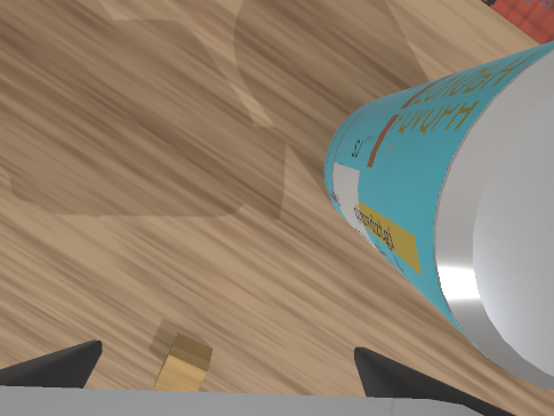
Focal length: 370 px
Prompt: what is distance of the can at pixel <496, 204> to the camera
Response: 6 centimetres

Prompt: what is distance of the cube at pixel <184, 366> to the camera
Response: 18 centimetres

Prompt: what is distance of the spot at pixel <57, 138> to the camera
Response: 17 centimetres

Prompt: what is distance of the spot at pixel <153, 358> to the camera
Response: 20 centimetres

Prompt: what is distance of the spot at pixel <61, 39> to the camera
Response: 16 centimetres

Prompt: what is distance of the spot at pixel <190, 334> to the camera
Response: 20 centimetres

